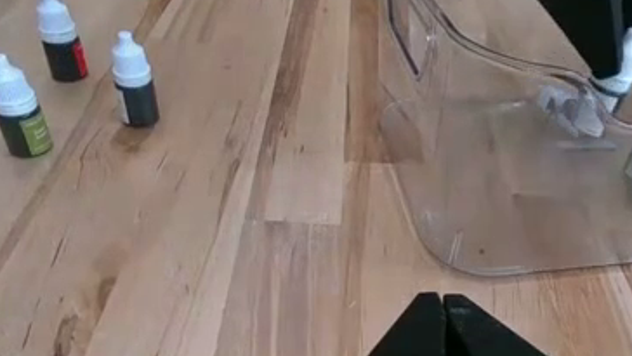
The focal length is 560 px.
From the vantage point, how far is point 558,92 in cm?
18.5

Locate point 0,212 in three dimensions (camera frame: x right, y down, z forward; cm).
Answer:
(-13.5, 1.6, 26.0)

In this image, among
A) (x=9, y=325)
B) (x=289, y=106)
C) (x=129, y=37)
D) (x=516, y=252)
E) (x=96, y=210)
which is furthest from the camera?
(x=289, y=106)

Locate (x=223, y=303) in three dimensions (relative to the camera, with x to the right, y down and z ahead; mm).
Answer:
(-36, 49, 225)

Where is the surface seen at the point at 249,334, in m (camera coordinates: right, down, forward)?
(-0.025, 0.059, 0.214)

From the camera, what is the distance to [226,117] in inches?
12.90

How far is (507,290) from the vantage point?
0.770 ft

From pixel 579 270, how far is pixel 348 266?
106 millimetres

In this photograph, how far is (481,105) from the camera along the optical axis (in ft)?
0.639

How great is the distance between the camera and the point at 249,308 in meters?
0.223

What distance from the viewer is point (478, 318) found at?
88 millimetres

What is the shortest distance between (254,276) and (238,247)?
19mm

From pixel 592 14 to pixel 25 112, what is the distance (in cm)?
25.2

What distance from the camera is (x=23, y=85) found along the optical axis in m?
0.276

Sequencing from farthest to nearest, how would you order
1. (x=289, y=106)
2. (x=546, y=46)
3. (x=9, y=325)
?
(x=546, y=46) → (x=289, y=106) → (x=9, y=325)

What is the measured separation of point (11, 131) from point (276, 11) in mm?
224

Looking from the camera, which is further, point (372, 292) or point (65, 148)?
point (65, 148)

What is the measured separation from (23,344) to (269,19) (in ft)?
0.962

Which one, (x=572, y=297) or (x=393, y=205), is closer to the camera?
(x=572, y=297)

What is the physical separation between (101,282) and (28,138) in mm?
95

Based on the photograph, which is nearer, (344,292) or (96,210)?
(344,292)

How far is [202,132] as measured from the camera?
31.6 cm

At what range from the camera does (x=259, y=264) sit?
9.50 inches
